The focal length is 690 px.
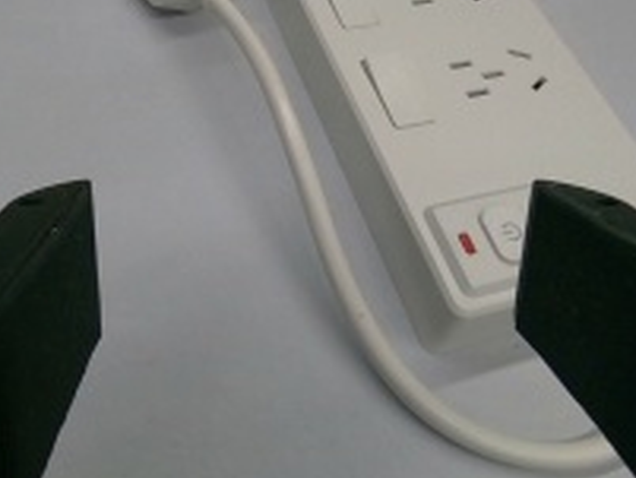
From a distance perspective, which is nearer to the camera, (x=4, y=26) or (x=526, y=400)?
(x=526, y=400)

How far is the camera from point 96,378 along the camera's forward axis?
0.598 ft

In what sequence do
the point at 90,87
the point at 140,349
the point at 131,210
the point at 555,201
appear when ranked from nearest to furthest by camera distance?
1. the point at 555,201
2. the point at 140,349
3. the point at 131,210
4. the point at 90,87

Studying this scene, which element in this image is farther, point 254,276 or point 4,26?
point 4,26

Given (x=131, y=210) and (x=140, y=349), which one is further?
(x=131, y=210)

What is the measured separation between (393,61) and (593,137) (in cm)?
6.8

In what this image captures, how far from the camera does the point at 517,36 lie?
0.806 ft

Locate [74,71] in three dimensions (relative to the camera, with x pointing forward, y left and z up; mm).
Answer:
(235, 86, 59)

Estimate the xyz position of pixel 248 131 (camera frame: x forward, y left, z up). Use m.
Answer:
(0.235, 0.024, 0.037)

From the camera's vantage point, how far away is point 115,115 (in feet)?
0.75

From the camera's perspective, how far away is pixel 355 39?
231mm

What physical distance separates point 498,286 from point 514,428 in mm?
41

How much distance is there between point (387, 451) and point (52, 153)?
0.451 ft

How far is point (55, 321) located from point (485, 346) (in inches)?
5.81

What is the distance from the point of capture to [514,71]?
0.24 meters

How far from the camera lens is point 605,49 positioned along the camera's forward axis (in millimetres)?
289

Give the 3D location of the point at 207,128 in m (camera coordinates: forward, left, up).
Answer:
(0.233, 0.038, 0.038)

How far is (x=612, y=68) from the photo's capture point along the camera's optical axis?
284mm

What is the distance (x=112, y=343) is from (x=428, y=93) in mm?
125

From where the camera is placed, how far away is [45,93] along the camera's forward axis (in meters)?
0.23

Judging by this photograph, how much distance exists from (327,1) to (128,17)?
0.08m

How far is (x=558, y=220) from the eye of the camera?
0.10 m

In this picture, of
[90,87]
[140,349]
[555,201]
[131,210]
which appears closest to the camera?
[555,201]
